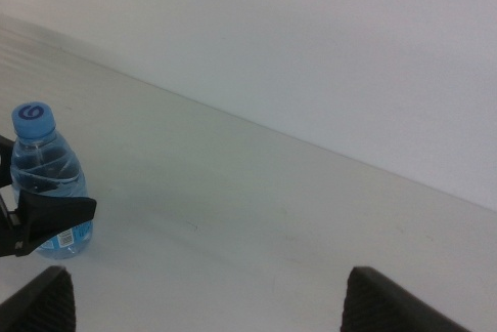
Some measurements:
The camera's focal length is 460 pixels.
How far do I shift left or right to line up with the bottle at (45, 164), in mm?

That's 123 mm to the left.

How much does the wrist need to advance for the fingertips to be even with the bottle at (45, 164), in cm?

The bottle at (45, 164): 25.6 cm.

